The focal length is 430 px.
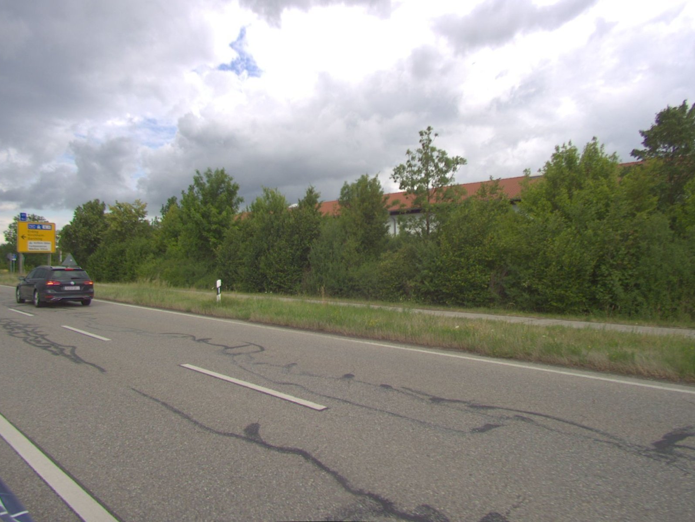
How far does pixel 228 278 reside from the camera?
25.6 metres

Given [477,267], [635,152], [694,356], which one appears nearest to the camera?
[694,356]

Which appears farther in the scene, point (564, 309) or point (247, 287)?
point (247, 287)

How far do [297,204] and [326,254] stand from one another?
410 cm

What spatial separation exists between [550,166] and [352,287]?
9661 millimetres

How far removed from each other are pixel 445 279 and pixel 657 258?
6263 mm

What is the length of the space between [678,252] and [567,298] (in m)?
3.04

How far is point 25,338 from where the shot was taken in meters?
8.78

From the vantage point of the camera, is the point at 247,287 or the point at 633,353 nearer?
the point at 633,353

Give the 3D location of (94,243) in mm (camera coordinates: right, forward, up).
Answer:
(-26021, 43377, 1766)

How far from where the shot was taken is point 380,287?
1831 cm

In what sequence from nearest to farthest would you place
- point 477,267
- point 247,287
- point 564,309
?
point 564,309 → point 477,267 → point 247,287

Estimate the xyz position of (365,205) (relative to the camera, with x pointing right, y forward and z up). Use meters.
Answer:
(0.96, 23.07, 2.89)

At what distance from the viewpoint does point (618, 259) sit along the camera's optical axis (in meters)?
13.9

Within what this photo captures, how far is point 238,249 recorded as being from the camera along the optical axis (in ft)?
83.4

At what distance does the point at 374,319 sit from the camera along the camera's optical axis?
11174mm

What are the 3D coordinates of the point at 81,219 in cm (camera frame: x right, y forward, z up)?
(-2751, 4352, 422)

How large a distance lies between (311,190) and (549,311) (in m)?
16.4

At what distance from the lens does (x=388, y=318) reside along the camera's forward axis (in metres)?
11.2

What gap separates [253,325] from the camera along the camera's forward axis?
11549mm

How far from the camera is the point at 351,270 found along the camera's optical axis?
20.4 m

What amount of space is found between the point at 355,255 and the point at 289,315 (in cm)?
905

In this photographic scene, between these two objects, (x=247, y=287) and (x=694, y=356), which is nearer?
(x=694, y=356)
